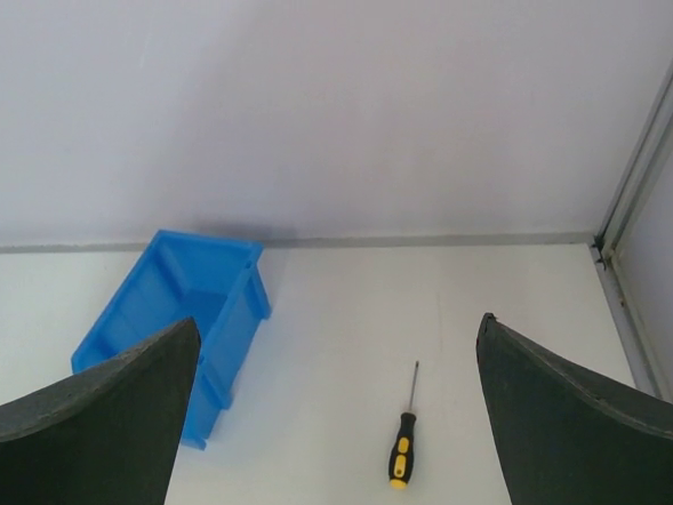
Compared with the jaws, the screwdriver is off to the right.
The fingertips would come level with the screwdriver after a forward move of 0.100 meters.
